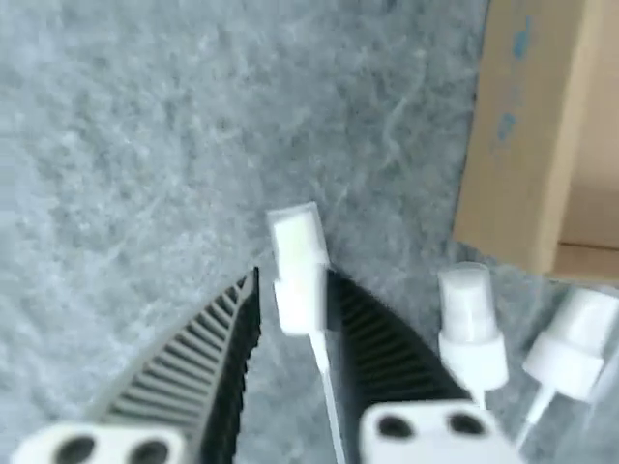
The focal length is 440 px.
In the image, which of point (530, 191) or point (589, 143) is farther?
point (589, 143)

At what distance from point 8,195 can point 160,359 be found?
0.293ft

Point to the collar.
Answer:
[301,303]

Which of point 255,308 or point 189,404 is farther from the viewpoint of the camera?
point 255,308

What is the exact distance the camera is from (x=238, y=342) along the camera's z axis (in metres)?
0.106

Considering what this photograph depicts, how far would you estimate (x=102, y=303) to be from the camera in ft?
0.491

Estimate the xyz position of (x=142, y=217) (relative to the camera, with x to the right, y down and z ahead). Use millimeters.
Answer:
(-55, -6, 143)

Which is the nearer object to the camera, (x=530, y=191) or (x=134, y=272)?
(x=530, y=191)

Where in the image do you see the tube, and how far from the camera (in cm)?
[326, 378], 15.5 cm

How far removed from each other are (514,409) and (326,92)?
131 mm

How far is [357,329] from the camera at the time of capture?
0.353ft

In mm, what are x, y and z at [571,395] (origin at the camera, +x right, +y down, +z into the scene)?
(88, 54, 147)

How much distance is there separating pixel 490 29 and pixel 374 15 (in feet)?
0.118

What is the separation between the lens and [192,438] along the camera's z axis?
7.6cm

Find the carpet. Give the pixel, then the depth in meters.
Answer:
(146, 116), 0.137 meters

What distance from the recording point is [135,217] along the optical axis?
0.471ft

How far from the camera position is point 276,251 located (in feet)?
0.476

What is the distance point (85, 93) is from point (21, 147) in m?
0.027

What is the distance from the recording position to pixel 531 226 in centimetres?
10.6

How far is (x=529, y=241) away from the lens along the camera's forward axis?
106 mm
